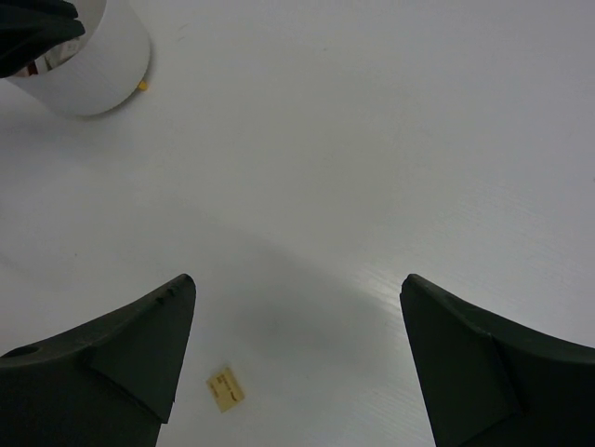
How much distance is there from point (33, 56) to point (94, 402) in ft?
1.083

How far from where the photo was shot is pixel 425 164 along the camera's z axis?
1.153 feet

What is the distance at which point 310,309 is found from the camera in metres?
0.339

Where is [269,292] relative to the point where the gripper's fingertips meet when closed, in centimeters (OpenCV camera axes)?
(-2.9, 4.0, 20.0)

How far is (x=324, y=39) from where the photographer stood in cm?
40.0

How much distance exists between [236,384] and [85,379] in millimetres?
283

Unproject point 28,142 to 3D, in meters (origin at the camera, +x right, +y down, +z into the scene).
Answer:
(-0.330, -0.100, 0.435)

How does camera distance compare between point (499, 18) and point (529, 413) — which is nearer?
point (529, 413)

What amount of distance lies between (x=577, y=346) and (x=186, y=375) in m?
0.338

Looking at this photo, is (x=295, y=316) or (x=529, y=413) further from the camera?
(x=295, y=316)

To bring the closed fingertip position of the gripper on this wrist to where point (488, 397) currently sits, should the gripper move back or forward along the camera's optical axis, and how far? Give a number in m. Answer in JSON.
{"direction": "back", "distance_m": 0.068}

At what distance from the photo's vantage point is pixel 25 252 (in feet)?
1.320

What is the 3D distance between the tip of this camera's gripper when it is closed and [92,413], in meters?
0.086

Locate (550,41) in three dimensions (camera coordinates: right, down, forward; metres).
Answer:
(0.246, -0.183, 0.358)

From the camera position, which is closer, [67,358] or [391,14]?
[67,358]

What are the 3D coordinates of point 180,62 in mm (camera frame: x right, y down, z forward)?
(-142, -190, 424)

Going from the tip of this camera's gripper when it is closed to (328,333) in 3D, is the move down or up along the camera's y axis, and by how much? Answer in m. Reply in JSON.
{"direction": "down", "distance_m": 0.074}

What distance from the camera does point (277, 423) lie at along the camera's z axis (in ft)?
1.058

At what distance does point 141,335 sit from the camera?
98mm

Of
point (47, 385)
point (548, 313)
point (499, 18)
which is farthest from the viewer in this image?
point (499, 18)

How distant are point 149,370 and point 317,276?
0.814 feet

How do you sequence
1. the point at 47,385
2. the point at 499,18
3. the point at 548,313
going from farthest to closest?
the point at 499,18
the point at 548,313
the point at 47,385

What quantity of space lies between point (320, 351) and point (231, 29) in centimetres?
36.8

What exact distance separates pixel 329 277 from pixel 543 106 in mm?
261

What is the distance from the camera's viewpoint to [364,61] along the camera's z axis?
386 millimetres

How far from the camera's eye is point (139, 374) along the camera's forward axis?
0.319 feet

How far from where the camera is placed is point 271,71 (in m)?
0.402
